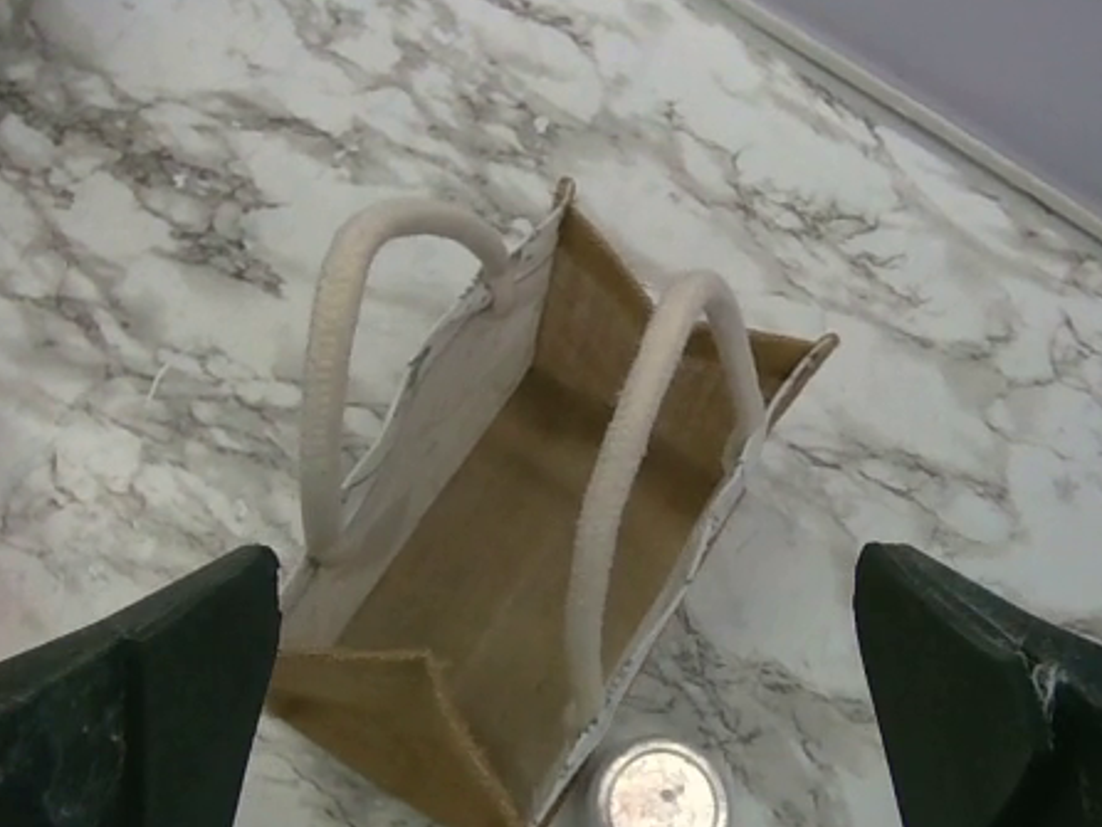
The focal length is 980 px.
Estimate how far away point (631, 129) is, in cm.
58.9
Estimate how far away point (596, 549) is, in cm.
25.3
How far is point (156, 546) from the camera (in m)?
0.455
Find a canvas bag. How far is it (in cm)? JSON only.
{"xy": [539, 499], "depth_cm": 48.9}
